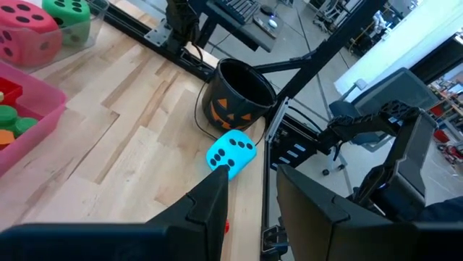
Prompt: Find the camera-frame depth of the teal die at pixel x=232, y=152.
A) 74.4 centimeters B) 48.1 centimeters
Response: B

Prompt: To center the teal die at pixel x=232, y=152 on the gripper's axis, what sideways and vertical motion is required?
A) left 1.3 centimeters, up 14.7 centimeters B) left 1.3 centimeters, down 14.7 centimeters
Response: B

